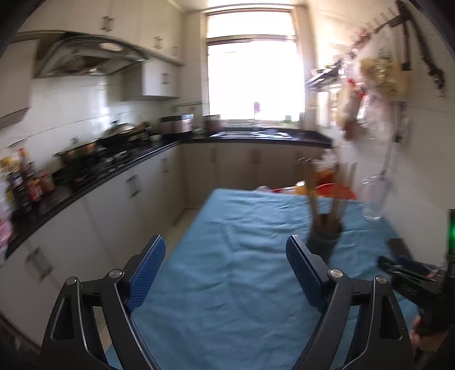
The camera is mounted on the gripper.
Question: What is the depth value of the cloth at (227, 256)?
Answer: Approximately 0.39 m.

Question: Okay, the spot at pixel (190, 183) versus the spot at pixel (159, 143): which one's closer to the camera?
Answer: The spot at pixel (159, 143).

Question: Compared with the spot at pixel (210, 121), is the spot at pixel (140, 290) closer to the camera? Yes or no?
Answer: Yes.

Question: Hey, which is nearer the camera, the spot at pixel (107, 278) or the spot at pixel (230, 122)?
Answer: The spot at pixel (107, 278).

